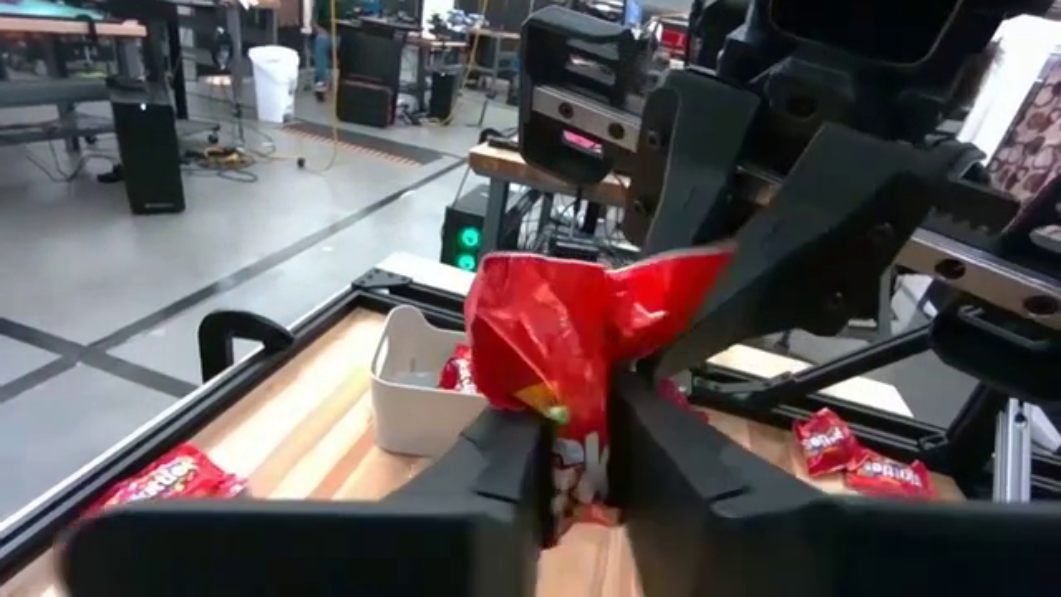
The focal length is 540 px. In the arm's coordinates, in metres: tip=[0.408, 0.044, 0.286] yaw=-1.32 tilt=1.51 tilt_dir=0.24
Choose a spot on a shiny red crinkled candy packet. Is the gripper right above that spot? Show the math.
Shiny red crinkled candy packet: at (571, 339)
Spot straight below the gripper: (583, 396)
Gap right in the image ≈ -0.007 m
Gap up in the image ≈ -0.012 m (measured parallel to the ground, though from here the point appears above the landing spot)
Image right, in the arm's axes = (cos(yaw), sin(yaw)) = (cos(-1.32), sin(-1.32)) = (0.248, -0.969)
Image up, in the arm's axes = (-sin(yaw), cos(yaw)) = (0.969, 0.248)
Move = gap right * image right + gap up * image up = -0.007 * (0.248, -0.969) + (-0.012) * (0.969, 0.248) = (-0.013, 0.004) m
Target = tip + move = (0.408, 0.044) + (-0.013, 0.004) = (0.395, 0.048) m
Length of the move = sqrt((-0.013)^2 + 0.004^2) = 0.014 m
Lined up (within 0.02 m)? 0.014 < 0.02, so yes
